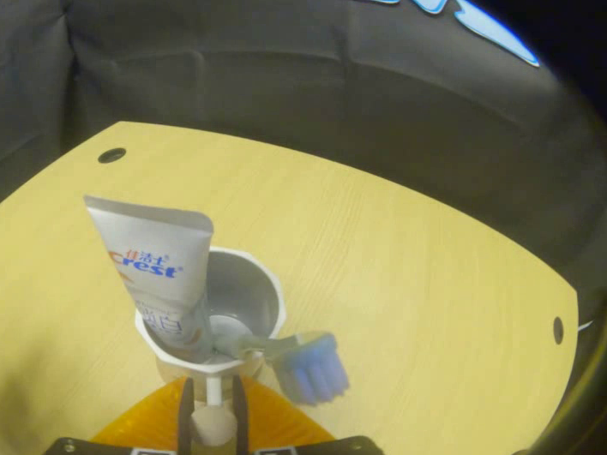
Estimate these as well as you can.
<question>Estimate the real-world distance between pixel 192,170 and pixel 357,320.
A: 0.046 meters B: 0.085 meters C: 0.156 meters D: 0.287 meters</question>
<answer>D</answer>
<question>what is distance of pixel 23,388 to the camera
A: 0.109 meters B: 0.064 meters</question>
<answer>A</answer>
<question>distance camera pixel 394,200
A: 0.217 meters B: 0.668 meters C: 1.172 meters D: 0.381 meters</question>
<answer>D</answer>
